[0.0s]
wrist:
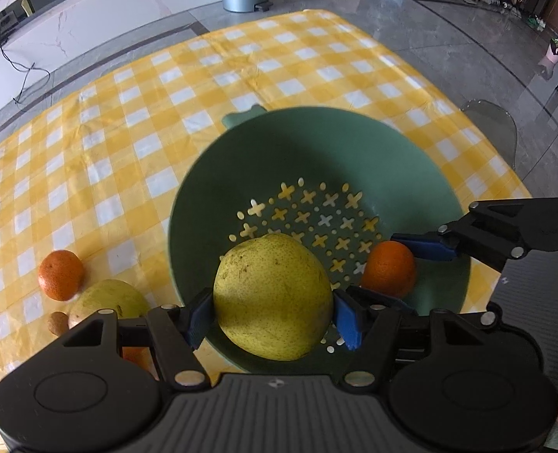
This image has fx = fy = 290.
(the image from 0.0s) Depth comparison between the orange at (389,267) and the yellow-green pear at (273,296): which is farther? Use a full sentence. Between the orange at (389,267) and the yellow-green pear at (273,296), the object deeper in the scene is the orange.
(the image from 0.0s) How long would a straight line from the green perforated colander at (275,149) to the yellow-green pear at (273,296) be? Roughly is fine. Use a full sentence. Measured point to point, the green perforated colander at (275,149) and the yellow-green pear at (273,296) are 0.14 m apart.
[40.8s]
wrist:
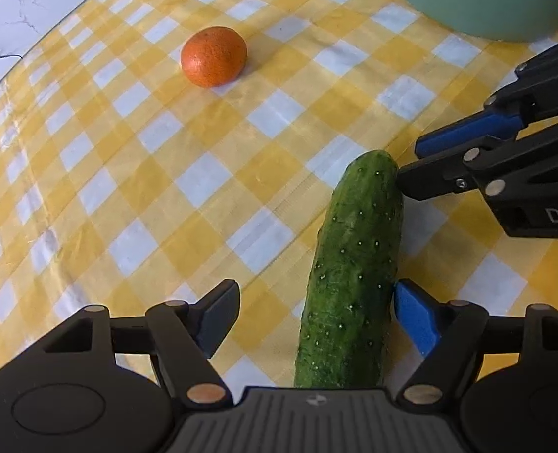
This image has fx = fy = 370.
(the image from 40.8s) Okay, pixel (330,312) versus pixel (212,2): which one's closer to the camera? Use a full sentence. Of pixel (330,312) and pixel (212,2), the camera is closer to pixel (330,312).
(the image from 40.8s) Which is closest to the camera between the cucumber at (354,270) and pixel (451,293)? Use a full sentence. Between the cucumber at (354,270) and pixel (451,293), the one closer to the camera is the cucumber at (354,270).
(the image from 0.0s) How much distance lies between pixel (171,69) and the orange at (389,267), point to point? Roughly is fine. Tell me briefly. Pixel (171,69) and the orange at (389,267) are 0.38 m apart.
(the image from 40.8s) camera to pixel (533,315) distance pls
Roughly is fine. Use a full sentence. As far as I can tell, pixel (533,315) is 0.08 m from the camera.
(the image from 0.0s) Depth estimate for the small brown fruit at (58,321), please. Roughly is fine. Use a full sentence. From the lens, the small brown fruit at (58,321) is about 0.19 m away.
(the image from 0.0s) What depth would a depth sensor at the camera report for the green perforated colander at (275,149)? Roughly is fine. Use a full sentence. The z-distance from the camera to the green perforated colander at (275,149) is 0.23 m.
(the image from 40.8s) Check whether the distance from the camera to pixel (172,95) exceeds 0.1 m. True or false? true
